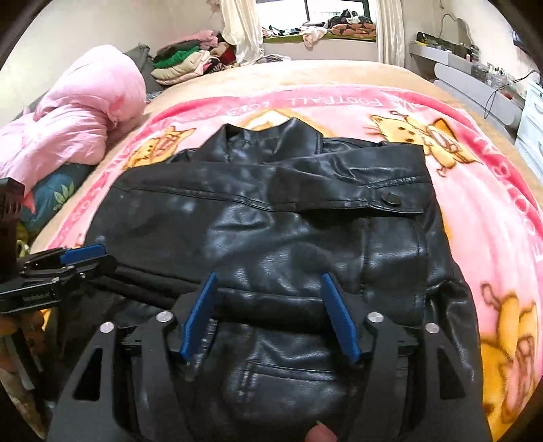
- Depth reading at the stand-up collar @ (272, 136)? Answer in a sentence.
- The camera is 30.9 cm from the stand-up collar @ (272, 136).
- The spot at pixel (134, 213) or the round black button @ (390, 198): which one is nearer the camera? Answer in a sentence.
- The closer one is the round black button @ (390, 198).
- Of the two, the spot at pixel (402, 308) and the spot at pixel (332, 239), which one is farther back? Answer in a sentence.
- The spot at pixel (332, 239) lies farther out.
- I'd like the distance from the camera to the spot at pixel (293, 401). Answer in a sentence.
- The camera is 9.6 cm from the spot at pixel (293, 401).
